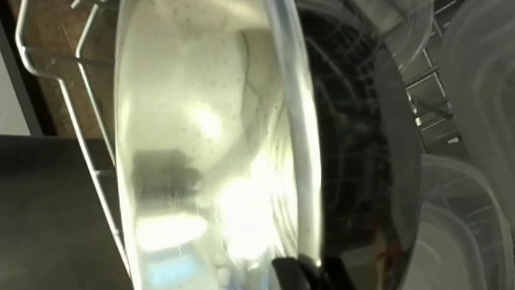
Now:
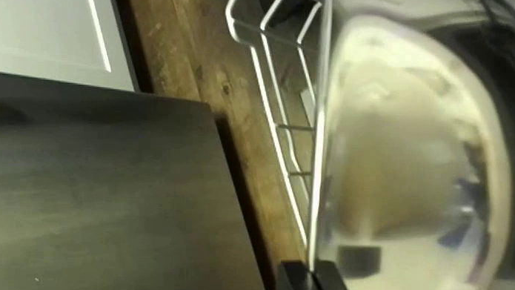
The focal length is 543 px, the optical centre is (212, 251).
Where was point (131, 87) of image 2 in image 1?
[25, 130]
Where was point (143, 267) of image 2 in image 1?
out of view
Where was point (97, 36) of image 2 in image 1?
out of view
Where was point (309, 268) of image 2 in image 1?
on the gripper
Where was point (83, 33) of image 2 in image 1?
out of view
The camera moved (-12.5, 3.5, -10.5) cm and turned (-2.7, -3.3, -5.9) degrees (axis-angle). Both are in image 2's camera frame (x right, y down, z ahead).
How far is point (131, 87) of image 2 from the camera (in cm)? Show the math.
Same point in image 1: (25, 130)
Lens distortion: small
Corrected for the turn = (25, 130) rotated by (2.7, 3.3, 5.9) degrees = (72, 88)
Shift in x = 72 - 131 = -59 px
Pixels from centre = 72 - 212 = -140 px
Depth = (focal length * move right - pixels from centre * move ahead) / shift = (543 * (-12.5) - (-140) * (-10.5)) / (-59) = (-6787.5 - 1470) / (-59) = -8257.5 / (-59) = 140.0 cm
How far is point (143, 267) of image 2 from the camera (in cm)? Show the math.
Same point in image 1: out of view, so can't triangulate
Depth: about 101.6 cm
